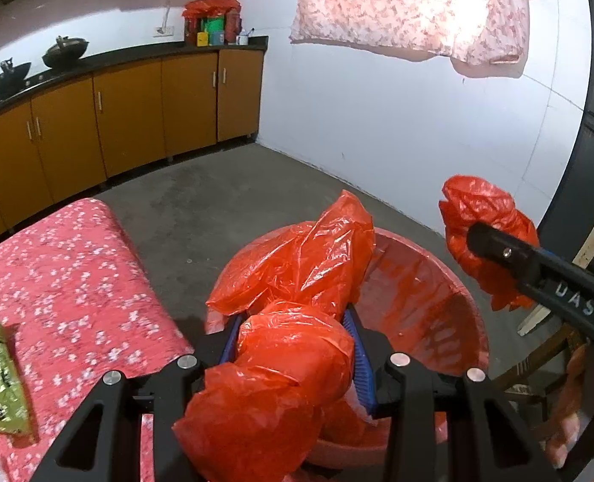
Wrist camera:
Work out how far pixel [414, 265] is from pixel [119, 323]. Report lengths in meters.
It comes to 0.329 meters.
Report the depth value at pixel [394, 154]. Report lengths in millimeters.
Roughly 1222 millimeters.
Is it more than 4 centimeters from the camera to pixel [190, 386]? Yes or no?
Yes.
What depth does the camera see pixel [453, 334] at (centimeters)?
It's 24.5 centimeters away.
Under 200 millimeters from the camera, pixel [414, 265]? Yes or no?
No.
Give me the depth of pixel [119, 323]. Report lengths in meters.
0.177 meters or so.
